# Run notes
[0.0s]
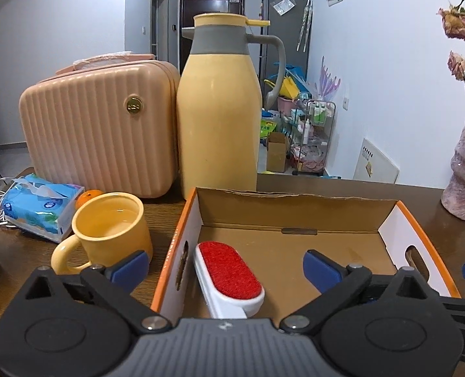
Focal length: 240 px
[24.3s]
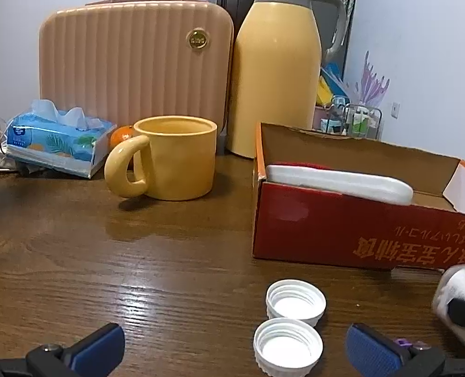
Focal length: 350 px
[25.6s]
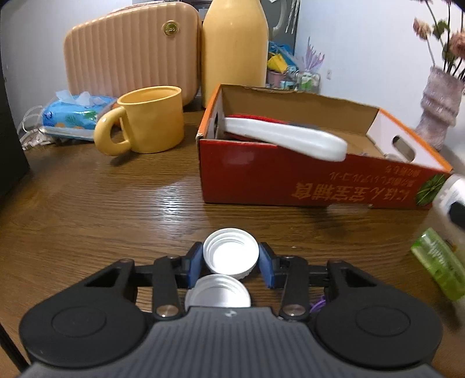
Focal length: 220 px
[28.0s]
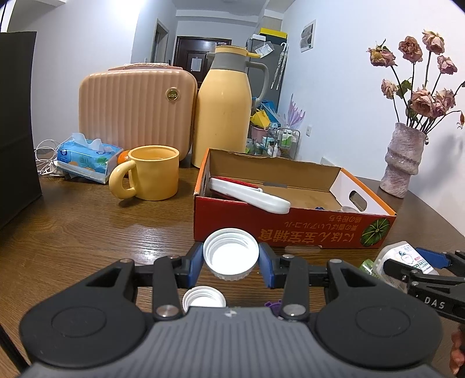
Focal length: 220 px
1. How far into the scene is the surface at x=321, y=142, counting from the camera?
161.8 cm
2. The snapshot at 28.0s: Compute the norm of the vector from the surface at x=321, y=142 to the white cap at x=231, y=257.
170.5 cm
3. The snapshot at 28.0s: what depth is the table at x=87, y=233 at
26.2 cm
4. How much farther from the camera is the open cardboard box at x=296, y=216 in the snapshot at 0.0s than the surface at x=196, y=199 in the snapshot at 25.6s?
13.3 cm
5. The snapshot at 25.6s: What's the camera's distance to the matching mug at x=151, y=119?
25.7 cm
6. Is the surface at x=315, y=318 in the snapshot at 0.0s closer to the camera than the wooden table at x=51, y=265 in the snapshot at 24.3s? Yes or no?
yes
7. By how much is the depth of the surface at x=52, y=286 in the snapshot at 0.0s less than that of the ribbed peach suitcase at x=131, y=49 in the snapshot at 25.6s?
25.2 cm
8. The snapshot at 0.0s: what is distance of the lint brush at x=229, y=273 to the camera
22.9 cm
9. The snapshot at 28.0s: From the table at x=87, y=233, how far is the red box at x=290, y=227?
29.0 cm
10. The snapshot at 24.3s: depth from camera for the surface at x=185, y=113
51.1 cm
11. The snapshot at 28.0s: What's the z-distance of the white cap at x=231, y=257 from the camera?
14.6 cm
